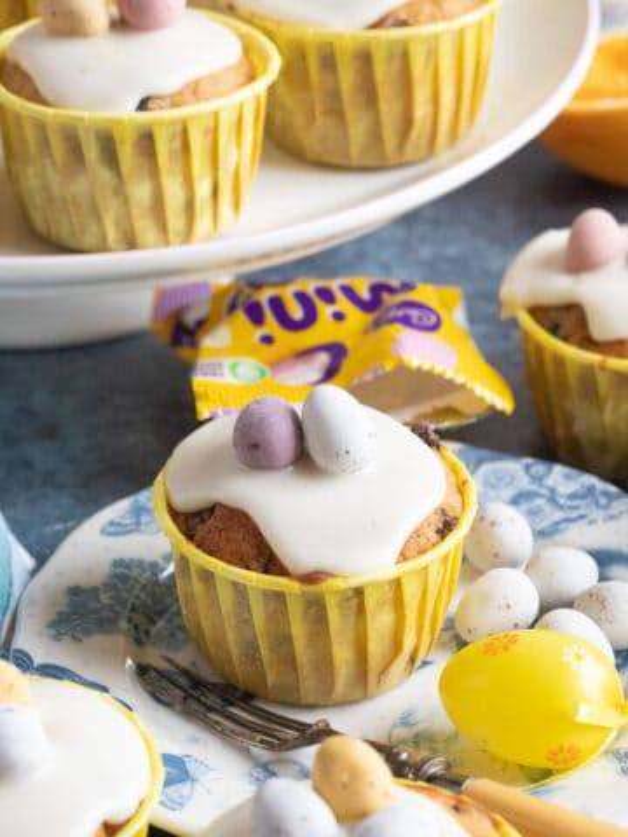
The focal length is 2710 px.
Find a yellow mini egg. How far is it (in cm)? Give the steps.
Pixel: (351, 778)
Endpoints: (321, 745), (379, 809)
Size in pixels = sqrt((379 - 321)**2 + (809 - 745)**2) = 86 px
Real size ~ 1.7 cm
Depth = focal length * real size / size in pixels = 2710 * 1.7 / 86 = 53.6 cm
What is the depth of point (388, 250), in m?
0.88
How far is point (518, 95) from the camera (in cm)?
76.4
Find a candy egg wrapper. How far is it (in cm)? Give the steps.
Pixel: (330, 347)
Endpoints: (152, 326), (505, 382)
Size in pixels = sqrt((505 - 152)**2 + (382 - 326)**2) = 357 px
Real size ~ 10.2 cm
Depth = focal length * real size / size in pixels = 2710 * 10.2 / 357 = 77.4 cm
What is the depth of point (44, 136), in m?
0.68
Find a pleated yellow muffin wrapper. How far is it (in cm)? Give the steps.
Pixel: (318, 616)
Endpoints: (185, 623), (447, 605)
Size in pixels = sqrt((447 - 185)**2 + (623 - 605)**2) = 263 px
Real size ~ 6.2 cm
Depth = focal length * real size / size in pixels = 2710 * 6.2 / 263 = 63.9 cm
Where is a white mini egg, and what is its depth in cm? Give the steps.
Pixel: (337, 431)
Endpoints: (318, 387), (356, 471)
Size in pixels = sqrt((356 - 318)**2 + (471 - 387)**2) = 92 px
Real size ~ 2.1 cm
Depth = focal length * real size / size in pixels = 2710 * 2.1 / 92 = 61.9 cm
